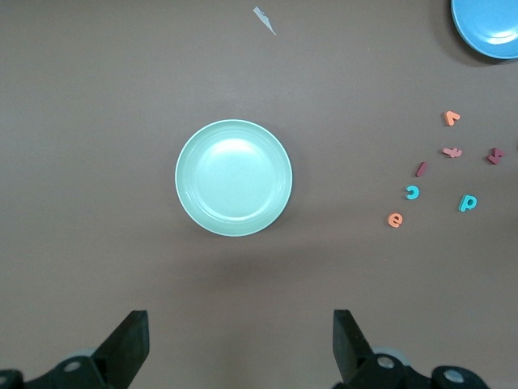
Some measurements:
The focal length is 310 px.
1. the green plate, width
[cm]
About 19.6 centimeters
